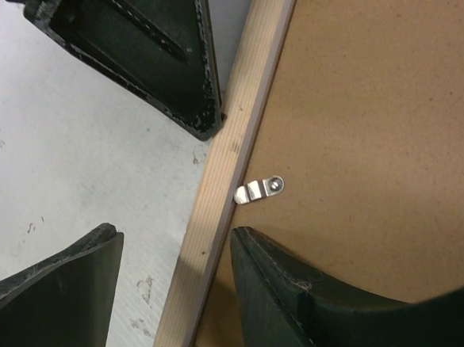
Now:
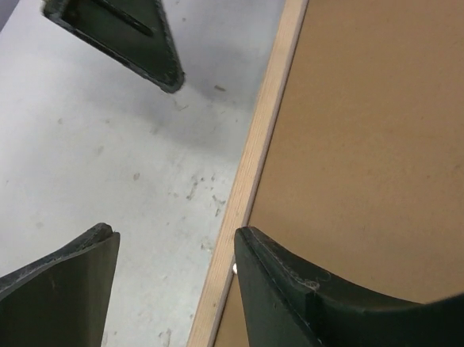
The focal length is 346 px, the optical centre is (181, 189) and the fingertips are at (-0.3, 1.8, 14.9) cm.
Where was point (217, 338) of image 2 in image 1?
[207, 305]
